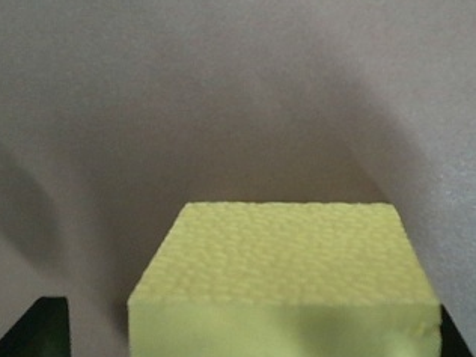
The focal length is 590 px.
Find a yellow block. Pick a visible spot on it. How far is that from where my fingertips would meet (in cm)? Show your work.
Where the fingertips would meet: pixel (242, 332), depth ≈ 16.4 cm
Yellow block: pixel (285, 320), depth ≈ 11.1 cm
Forward = object depth - fingertip depth = 11.1 - 16.4 = -5.3 cm
Right of the fingertips ≈ 1.2 cm
Down from the fingertips ≈ -2.2 cm
Straight-line distance = sqrt(forward^2 + right^2 + down^2) = sqrt((-5.3)^2 + 1.2^2 + (-2.2)^2) = 5.9 cm
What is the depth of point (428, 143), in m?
0.163
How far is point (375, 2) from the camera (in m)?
0.157
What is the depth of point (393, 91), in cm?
16.1
